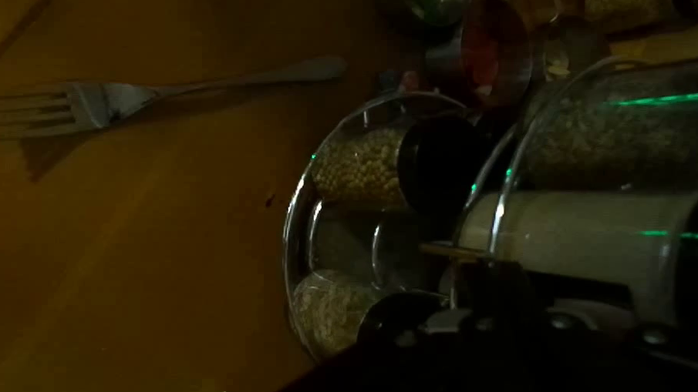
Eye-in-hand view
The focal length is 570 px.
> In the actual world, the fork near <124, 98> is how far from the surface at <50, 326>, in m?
0.107
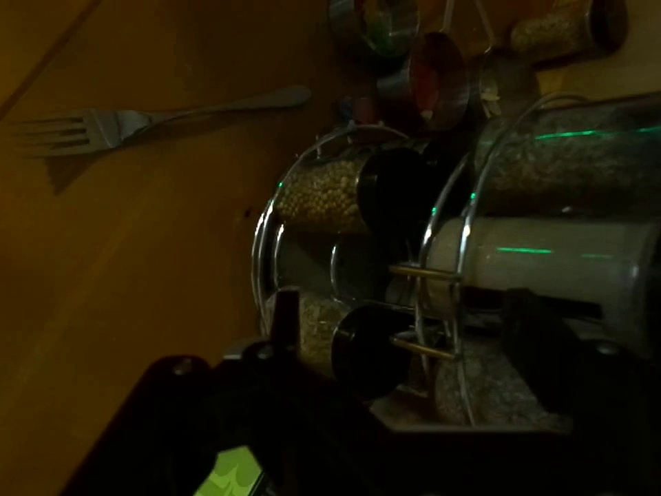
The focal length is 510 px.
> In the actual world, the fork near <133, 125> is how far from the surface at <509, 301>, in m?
0.210
